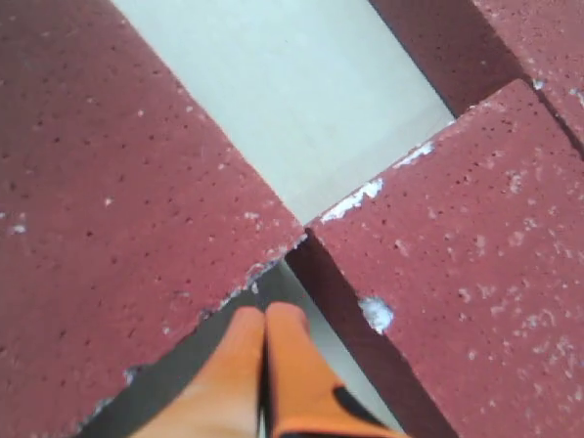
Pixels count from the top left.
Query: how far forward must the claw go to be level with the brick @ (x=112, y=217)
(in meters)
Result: 0.046 m
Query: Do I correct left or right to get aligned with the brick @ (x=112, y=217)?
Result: left
